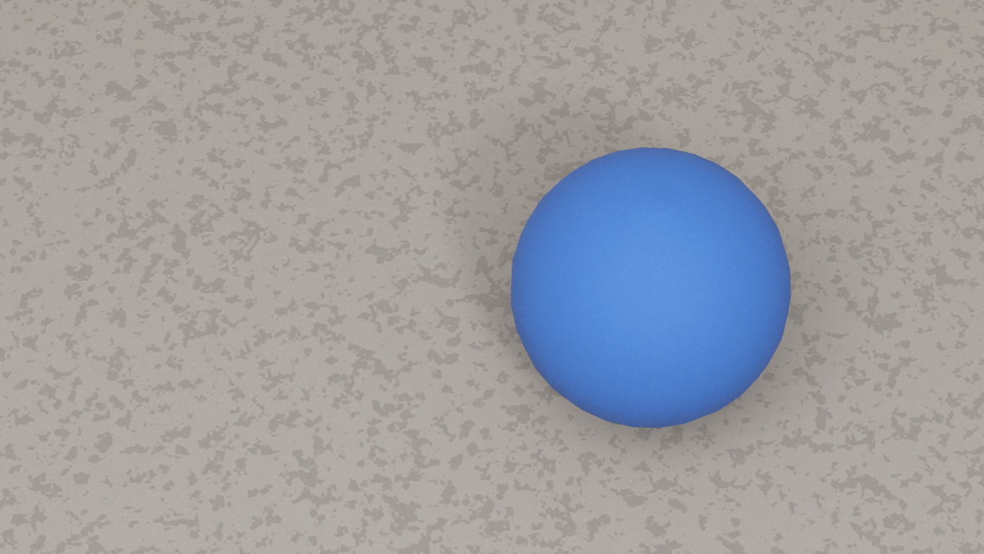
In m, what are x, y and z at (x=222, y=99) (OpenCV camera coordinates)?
(-0.061, -0.040, 0.605)

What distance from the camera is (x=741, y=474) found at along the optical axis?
21.72 inches

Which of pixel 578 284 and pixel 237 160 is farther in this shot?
pixel 237 160

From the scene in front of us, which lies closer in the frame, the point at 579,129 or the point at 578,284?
the point at 578,284

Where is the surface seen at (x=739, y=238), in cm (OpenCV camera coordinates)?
(4.8, -0.7, 52.2)

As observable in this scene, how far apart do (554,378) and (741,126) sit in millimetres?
97

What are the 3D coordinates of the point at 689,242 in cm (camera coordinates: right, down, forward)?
(3.8, -0.7, 51.7)

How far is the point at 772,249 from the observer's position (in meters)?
0.529

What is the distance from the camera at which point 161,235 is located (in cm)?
58.4

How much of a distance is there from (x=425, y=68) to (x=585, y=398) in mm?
112

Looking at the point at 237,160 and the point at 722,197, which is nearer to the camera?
the point at 722,197

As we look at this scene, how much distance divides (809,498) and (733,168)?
0.084m

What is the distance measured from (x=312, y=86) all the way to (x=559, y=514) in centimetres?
12.3

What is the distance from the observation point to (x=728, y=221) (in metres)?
0.522

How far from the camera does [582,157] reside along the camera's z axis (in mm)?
596

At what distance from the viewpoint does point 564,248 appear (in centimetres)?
52.2

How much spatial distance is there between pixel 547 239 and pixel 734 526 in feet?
0.236

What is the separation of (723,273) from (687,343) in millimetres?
15

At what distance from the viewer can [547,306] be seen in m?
0.525

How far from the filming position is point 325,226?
586 millimetres

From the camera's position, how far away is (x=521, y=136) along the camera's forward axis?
0.600 meters
